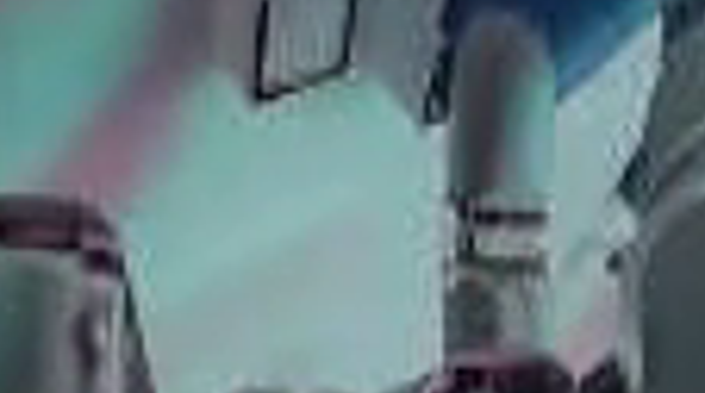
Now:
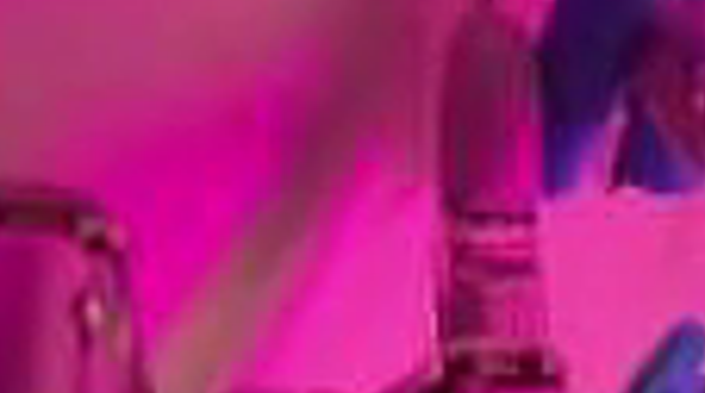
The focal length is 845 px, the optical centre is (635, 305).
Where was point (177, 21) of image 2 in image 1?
out of view
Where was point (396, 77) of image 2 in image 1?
out of view
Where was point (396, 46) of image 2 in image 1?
out of view
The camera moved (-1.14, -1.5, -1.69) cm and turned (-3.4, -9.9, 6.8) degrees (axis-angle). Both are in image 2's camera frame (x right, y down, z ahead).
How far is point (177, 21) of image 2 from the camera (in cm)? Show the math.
Same point in image 1: out of view, so can't triangulate
Depth by eye ≈ 9.5 cm
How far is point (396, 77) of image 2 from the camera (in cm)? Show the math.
Same point in image 1: out of view, so can't triangulate
Depth by eye ≈ 13.4 cm
